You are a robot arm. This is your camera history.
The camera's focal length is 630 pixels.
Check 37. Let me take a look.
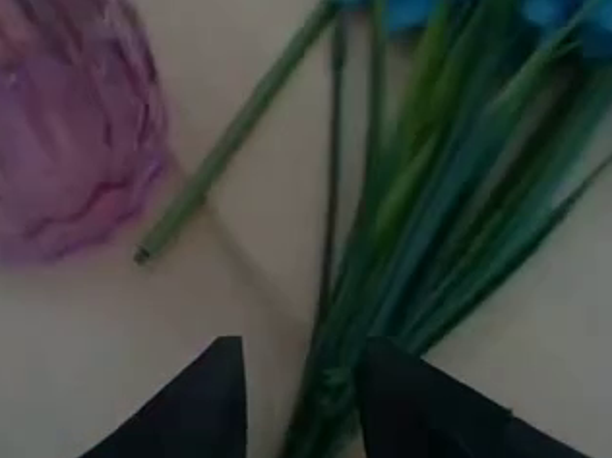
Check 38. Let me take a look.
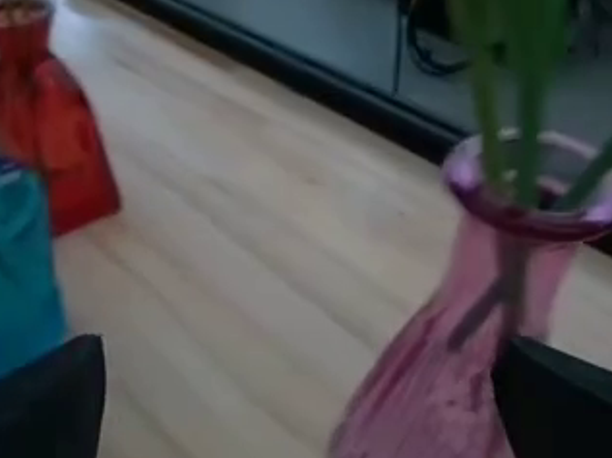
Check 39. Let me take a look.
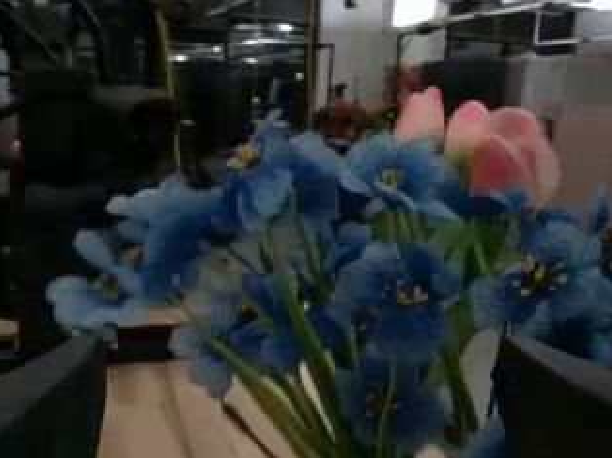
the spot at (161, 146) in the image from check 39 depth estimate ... 16.5 inches.
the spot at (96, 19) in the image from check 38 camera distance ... 20.6 inches.
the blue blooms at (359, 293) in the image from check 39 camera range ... 6.9 inches.
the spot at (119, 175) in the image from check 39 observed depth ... 14.8 inches.
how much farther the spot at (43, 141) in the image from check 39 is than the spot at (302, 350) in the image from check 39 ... 8.4 inches.
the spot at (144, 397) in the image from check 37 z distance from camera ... 5.4 inches.
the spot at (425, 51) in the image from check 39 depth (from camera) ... 214.7 inches.
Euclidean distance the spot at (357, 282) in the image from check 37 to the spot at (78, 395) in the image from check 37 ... 2.6 inches.
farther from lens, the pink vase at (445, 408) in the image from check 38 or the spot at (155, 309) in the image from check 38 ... The spot at (155, 309) in the image from check 38.
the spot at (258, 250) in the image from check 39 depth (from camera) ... 7.7 inches.
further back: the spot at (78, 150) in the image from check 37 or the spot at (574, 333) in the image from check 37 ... The spot at (574, 333) in the image from check 37.
